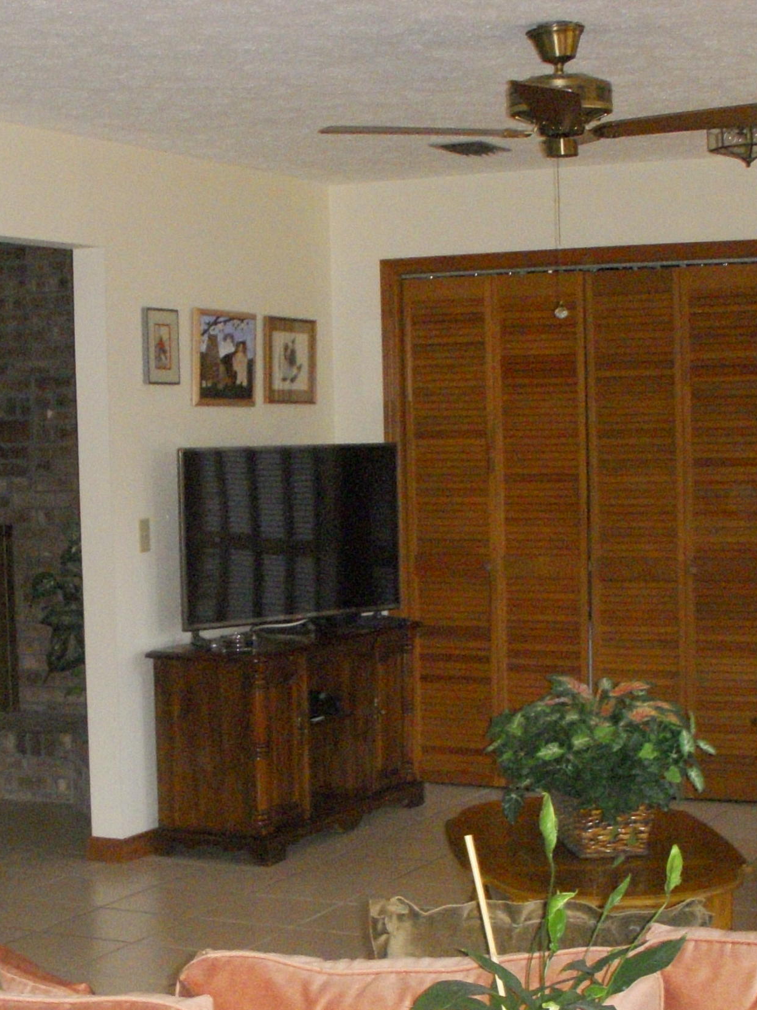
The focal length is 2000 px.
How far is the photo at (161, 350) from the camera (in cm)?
685.4
